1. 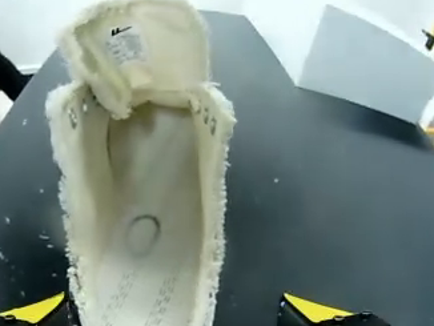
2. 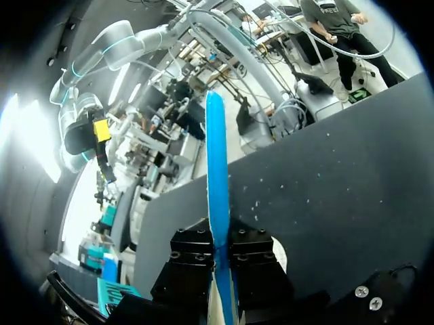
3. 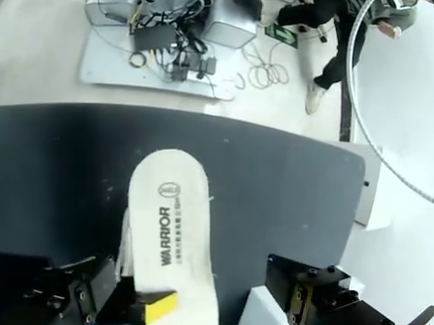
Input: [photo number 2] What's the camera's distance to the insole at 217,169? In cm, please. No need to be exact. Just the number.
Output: 8
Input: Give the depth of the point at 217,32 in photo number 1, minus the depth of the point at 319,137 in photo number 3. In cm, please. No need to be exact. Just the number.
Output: -91
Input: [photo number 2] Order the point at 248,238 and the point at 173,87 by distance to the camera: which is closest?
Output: point at 248,238
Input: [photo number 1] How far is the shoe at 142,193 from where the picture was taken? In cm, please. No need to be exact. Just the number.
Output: 20
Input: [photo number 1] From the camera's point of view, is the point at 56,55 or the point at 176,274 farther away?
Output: point at 56,55
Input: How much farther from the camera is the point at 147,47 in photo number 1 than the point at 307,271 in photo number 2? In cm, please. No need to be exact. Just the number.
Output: 7
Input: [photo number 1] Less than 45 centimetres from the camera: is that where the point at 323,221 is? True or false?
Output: True
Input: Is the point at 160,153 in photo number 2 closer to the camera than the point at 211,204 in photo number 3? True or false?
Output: False
